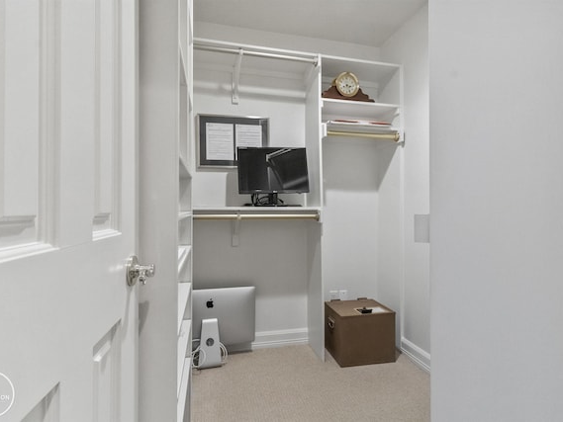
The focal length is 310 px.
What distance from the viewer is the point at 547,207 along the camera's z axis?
609 millimetres

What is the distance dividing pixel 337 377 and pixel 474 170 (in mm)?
1803

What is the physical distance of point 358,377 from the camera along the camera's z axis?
2114mm

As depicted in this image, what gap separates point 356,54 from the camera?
2804mm

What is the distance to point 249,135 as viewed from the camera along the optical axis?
2532 mm

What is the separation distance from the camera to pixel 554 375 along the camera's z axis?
59cm

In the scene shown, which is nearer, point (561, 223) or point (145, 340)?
point (561, 223)

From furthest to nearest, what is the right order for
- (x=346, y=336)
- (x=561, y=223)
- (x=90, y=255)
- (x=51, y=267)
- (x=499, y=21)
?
1. (x=346, y=336)
2. (x=499, y=21)
3. (x=561, y=223)
4. (x=90, y=255)
5. (x=51, y=267)

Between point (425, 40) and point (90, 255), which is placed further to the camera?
point (425, 40)

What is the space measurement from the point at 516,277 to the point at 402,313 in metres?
2.03

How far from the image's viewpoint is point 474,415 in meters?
0.78

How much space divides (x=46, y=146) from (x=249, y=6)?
2.36m

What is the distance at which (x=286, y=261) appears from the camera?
266 cm

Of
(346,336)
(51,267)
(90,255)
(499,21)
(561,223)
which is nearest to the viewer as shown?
(51,267)

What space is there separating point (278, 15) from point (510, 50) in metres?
2.09

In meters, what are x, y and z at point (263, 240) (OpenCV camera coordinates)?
(-0.15, 0.25, 2.62)

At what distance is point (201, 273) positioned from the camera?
2.47 m

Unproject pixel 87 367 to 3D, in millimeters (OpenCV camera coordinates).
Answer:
(-301, 243, 482)

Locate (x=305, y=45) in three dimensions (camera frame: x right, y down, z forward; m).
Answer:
(0.20, -1.41, 2.66)

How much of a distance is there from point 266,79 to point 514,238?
7.63 feet

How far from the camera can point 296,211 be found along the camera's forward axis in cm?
236

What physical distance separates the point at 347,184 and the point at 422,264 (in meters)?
0.91

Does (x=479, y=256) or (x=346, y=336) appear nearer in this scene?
(x=479, y=256)
